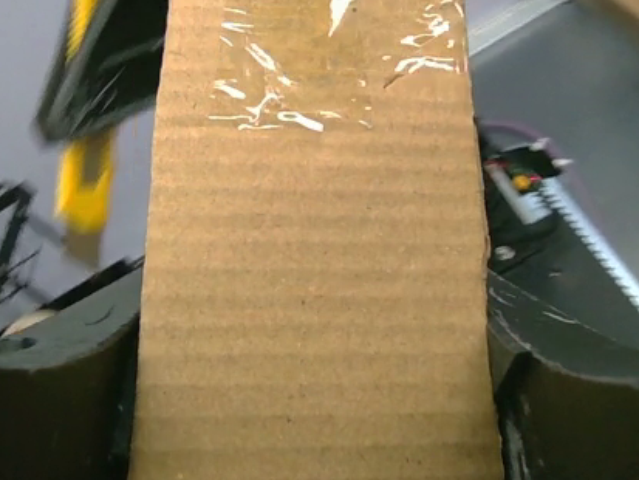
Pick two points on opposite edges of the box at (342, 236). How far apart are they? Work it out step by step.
Real size ≈ 4.9 cm
Edge pixels: (148, 239), (487, 234)
Size in pixels = √((487 − 148)² + (239 − 234)²) = 339 px
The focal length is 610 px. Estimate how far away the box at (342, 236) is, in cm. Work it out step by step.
Depth = focal length × real size ÷ size in pixels = 610 × 4.9 ÷ 339 = 8.8 cm
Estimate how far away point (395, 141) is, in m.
0.093
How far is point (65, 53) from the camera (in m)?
0.259
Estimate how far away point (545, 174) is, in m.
0.652
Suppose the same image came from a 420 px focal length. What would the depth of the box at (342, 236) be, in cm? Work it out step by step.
Depth = focal length × real size ÷ size in pixels = 420 × 4.9 ÷ 339 = 6.1 cm
